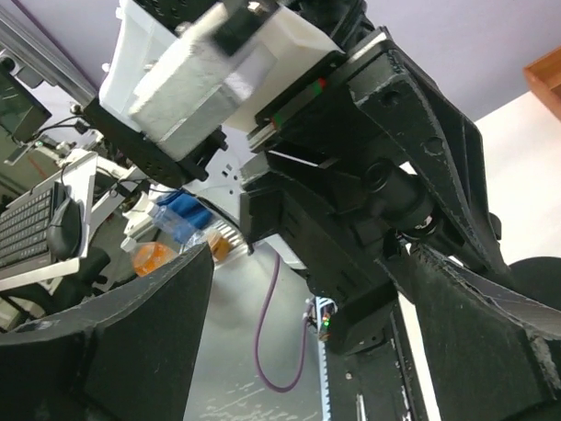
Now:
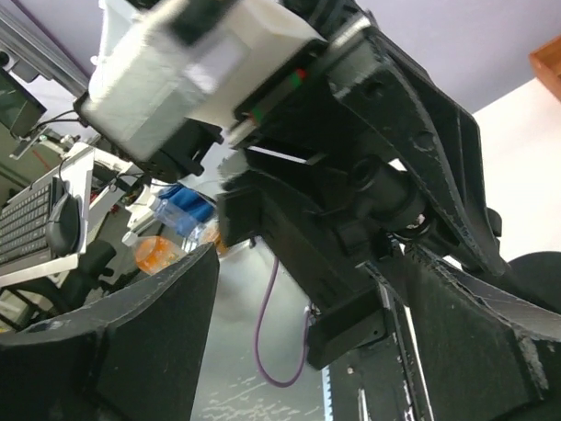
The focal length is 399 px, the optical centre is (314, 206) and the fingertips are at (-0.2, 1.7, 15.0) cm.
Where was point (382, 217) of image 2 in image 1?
[392, 217]
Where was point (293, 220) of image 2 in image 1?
[315, 217]
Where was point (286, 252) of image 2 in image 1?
[304, 249]
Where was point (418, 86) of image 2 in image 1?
[429, 96]
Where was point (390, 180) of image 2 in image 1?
[401, 182]
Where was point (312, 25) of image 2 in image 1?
[331, 38]
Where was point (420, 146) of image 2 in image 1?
[430, 151]
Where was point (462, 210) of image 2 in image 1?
[467, 212]
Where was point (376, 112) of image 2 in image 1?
[391, 119]
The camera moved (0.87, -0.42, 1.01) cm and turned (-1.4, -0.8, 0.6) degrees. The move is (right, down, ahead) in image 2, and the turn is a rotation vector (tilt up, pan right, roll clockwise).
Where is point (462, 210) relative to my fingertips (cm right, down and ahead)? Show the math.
In image 1: (467, 212)
Lens distortion: small, but there's too little parallax to triangulate reliably
Estimated depth ≈ 17.1 cm
Right of the camera = (x - centre x) · depth / focal length = (462 - 314) · 17.1 / 399 = 6.3 cm
Down from the camera = (y - centre y) · depth / focal length = (210 - 206) · 17.1 / 399 = 0.2 cm
From the fingertips = (right, down, depth) - fingertips = (6.3, 0.2, 17.1) - (-0.2, 1.7, 15.0) = (6.5, -1.5, 2.1) cm
Between the fingers? no
